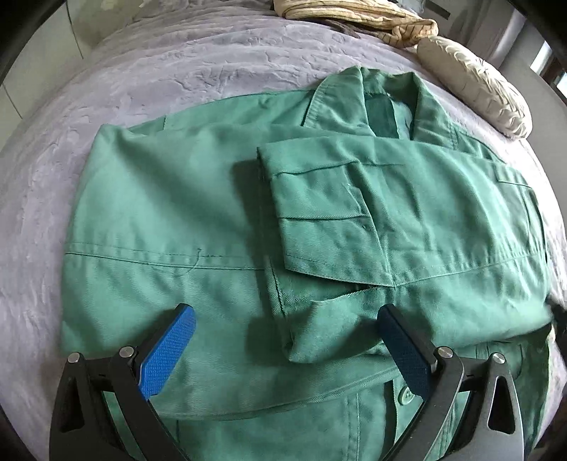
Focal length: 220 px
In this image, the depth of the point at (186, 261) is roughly 123 mm.
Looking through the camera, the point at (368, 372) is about 106 mm away.
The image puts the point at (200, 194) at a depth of 136 mm.
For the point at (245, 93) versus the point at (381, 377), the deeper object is the point at (245, 93).
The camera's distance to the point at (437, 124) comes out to 168 mm.
